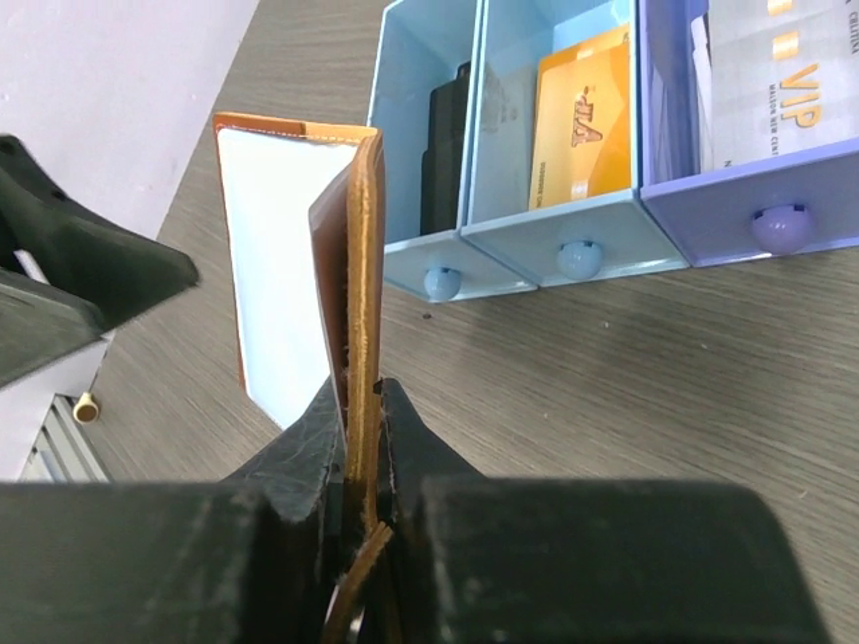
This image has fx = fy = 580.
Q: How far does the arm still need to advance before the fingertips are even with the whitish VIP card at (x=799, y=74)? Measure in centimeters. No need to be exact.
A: 14 centimeters
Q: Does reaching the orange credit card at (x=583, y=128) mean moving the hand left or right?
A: right
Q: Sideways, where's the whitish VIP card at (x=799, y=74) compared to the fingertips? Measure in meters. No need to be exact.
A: right by 0.17 meters
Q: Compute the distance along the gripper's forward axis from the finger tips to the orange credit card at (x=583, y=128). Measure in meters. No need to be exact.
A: 0.18 meters
